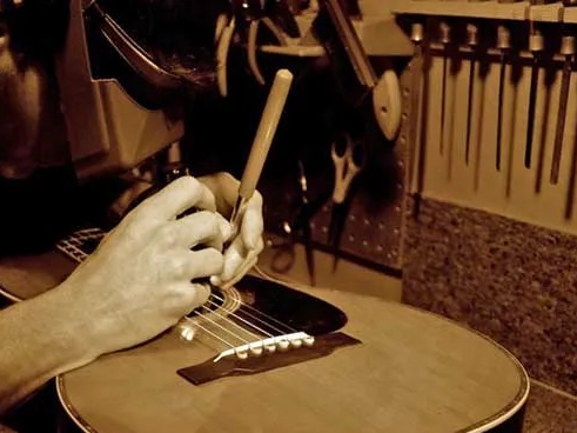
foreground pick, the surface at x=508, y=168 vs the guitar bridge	the guitar bridge
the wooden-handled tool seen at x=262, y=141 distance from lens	1.30 m
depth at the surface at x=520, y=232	1.40 m
